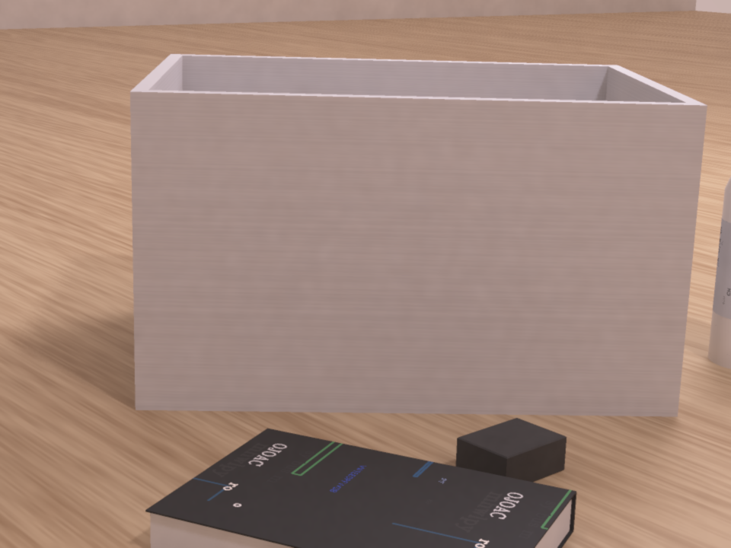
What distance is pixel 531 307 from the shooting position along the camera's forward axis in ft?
2.951

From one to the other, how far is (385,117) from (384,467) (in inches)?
9.39

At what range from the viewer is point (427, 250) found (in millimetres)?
886

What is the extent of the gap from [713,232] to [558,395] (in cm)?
66.1

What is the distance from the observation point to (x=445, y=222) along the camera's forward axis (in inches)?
34.71

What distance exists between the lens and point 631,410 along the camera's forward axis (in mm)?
922

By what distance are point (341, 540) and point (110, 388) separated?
1.091 feet

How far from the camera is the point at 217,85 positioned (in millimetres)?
1099

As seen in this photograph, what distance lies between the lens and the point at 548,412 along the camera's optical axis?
920 mm

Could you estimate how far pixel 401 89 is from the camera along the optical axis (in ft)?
3.631

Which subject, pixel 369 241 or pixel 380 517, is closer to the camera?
pixel 380 517

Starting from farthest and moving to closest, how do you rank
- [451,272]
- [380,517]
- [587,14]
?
1. [587,14]
2. [451,272]
3. [380,517]

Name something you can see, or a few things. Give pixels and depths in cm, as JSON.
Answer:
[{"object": "block", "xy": [513, 450], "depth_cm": 79.3}]

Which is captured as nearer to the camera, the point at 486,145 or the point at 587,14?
the point at 486,145

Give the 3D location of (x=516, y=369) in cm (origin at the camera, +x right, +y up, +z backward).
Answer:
(10.5, -6.6, -91.1)

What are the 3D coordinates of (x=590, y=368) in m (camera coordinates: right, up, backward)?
(0.157, -0.066, -0.913)

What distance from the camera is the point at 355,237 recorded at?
88.2cm

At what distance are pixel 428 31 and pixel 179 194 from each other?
3.592m
